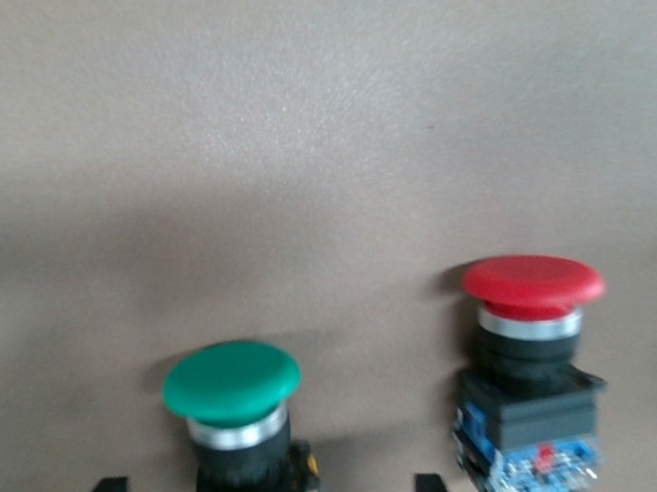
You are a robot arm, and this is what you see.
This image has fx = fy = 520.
### Wiping the photo from its right edge toward its left edge, which gets reached sooner, the green-capped button at x=229, y=384 or the red-capped button at x=521, y=286?
Options: the green-capped button | the red-capped button
the red-capped button

### Which thirds line would the green-capped button at x=229, y=384 have to cross the centre of the frame to reach: left or right?
Options: left | right
right

